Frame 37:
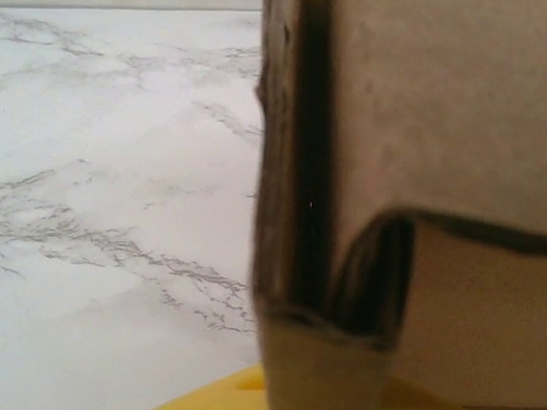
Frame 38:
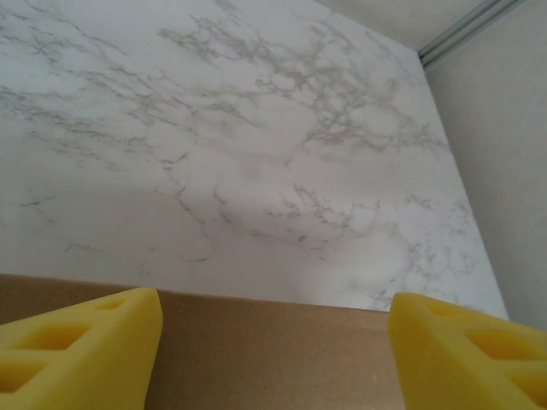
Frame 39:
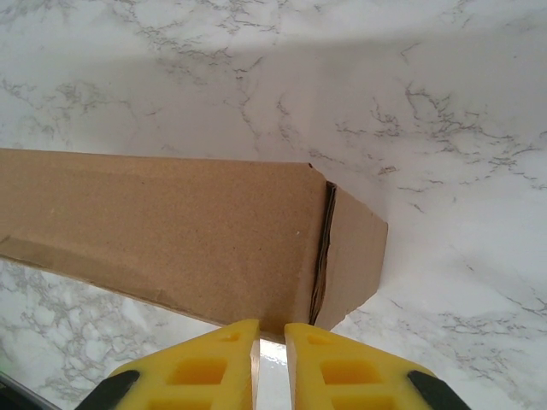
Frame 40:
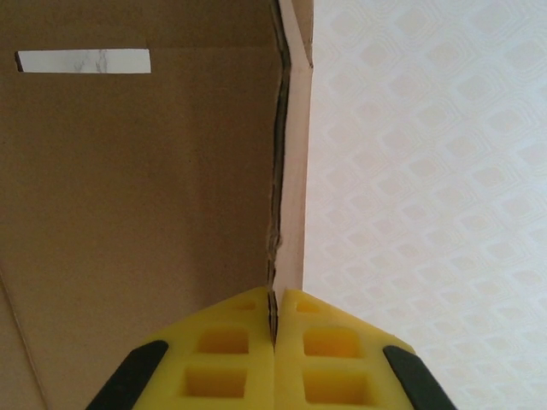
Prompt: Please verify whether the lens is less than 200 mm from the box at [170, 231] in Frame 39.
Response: Yes.

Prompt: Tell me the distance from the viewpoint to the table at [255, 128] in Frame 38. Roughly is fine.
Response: The depth is 375 mm.

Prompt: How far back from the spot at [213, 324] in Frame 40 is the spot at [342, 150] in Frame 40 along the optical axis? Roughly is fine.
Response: That's about 371 mm.

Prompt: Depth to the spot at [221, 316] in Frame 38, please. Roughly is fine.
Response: 114 mm, roughly.

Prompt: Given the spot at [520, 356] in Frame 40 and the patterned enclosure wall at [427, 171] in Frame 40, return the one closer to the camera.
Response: It's the patterned enclosure wall at [427, 171] in Frame 40.

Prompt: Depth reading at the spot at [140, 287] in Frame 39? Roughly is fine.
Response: Roughly 123 mm from the viewpoint.

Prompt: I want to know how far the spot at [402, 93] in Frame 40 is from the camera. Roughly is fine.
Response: Depth: 378 mm.

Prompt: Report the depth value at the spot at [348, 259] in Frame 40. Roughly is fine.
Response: Somewhere near 526 mm.

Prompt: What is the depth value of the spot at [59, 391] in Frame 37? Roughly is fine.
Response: That's 184 mm.

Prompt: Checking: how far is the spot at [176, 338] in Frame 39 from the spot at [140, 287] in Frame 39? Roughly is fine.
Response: Straight line: 221 mm.

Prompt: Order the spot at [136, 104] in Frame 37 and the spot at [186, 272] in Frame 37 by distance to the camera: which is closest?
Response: That's the spot at [186, 272] in Frame 37.

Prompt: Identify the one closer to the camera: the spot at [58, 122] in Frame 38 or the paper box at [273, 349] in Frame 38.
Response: The paper box at [273, 349] in Frame 38 sits closer.

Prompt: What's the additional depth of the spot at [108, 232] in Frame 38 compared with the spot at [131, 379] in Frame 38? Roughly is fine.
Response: Around 176 mm, I think.

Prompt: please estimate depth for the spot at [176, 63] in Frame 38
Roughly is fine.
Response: Around 343 mm.

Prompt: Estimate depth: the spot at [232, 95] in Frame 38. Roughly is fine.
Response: About 373 mm.

